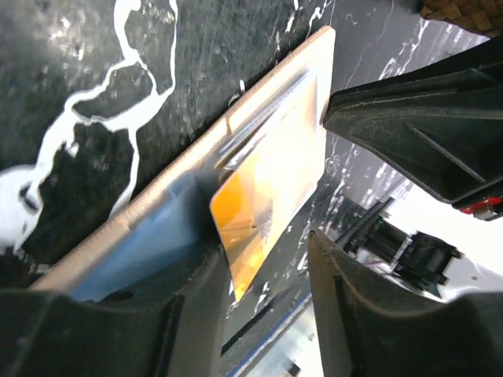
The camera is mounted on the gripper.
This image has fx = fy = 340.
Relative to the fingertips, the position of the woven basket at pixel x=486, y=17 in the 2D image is higher.
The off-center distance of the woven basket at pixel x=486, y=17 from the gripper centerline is 12.3 centimeters to the right.
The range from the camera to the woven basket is 19.0 centimeters.
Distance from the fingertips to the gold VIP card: 2.0 centimeters.
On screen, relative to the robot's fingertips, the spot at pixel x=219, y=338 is lower.
